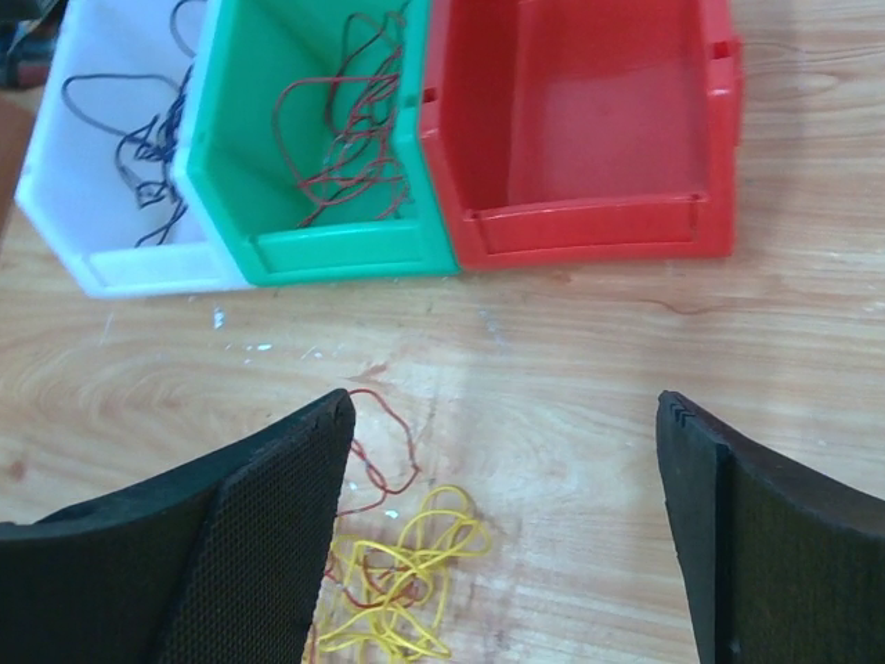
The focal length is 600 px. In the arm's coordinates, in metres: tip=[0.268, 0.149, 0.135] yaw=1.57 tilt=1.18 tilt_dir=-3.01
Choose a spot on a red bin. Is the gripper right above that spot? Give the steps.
Red bin: pixel (581, 96)
Where the gripper would land: (605, 449)
Gap right in the image: about -0.004 m
Gap up in the image: about 0.180 m
Image right, in the arm's axes = (cos(yaw), sin(yaw)) = (cos(1.57), sin(1.57)) = (0.001, 1.000)
Image up, in the arm's axes = (-sin(yaw), cos(yaw)) = (-1.000, 0.001)
Move = gap right * image right + gap up * image up = -0.004 * (0.001, 1.000) + 0.180 * (-1.000, 0.001) = (-0.180, -0.004) m
Goal = tip + move = (0.268, 0.149) + (-0.180, -0.004) = (0.088, 0.145) m
Length of the move = sqrt((-0.180)^2 + (-0.004)^2) = 0.180 m
Lined up (within 0.02 m)? 0.180 >= 0.02, so no
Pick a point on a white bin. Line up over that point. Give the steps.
White bin: pixel (122, 38)
Where the gripper would land: (605, 449)
Gap right in the image: about -0.273 m
Gap up in the image: about 0.247 m
Image right, in the arm's axes = (cos(yaw), sin(yaw)) = (cos(1.57), sin(1.57)) = (0.001, 1.000)
Image up, in the arm's axes = (-sin(yaw), cos(yaw)) = (-1.000, 0.001)
Move = gap right * image right + gap up * image up = -0.273 * (0.001, 1.000) + 0.247 * (-1.000, 0.001) = (-0.247, -0.273) m
Goal = tip + move = (0.268, 0.149) + (-0.247, -0.273) = (0.021, -0.124) m
Length of the move = sqrt((-0.247)^2 + (-0.273)^2) = 0.368 m
Lined up to begin with (within 0.02 m)? 0.368 >= 0.02, so no
